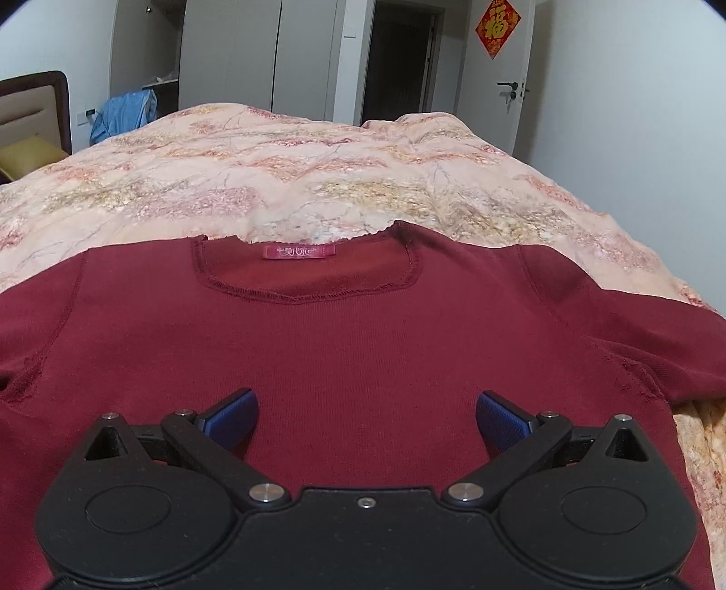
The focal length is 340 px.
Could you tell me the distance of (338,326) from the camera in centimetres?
17.0

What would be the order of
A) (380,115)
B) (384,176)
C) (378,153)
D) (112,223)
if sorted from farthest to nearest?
1. (380,115)
2. (378,153)
3. (384,176)
4. (112,223)

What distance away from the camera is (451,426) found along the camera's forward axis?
126 mm

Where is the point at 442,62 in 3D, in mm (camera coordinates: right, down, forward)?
(864, -2829, 3041)

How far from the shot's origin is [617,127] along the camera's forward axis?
1229mm

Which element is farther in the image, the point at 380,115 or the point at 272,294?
the point at 380,115

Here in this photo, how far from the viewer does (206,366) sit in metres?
0.140

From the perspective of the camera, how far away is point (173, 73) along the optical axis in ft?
6.880

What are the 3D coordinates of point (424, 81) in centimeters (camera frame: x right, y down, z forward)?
(69.8, -277.8, 339.9)

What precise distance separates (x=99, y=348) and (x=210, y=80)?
110.74 inches

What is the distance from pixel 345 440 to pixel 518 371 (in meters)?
0.089

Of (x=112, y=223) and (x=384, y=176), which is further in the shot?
(x=384, y=176)

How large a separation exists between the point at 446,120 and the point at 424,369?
117.1cm

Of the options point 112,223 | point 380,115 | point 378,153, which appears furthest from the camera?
point 380,115

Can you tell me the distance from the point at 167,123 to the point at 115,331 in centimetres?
132.2

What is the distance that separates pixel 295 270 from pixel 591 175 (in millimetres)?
2001

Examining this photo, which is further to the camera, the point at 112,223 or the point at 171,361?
the point at 112,223

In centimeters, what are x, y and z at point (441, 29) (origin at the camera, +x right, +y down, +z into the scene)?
(85.6, -320.4, 279.1)

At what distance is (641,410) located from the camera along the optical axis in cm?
12.6

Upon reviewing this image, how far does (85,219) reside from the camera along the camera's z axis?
0.285m

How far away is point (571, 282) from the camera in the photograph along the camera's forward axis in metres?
0.229

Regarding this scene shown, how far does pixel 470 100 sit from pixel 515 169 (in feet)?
6.884

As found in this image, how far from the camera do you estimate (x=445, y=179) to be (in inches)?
18.56
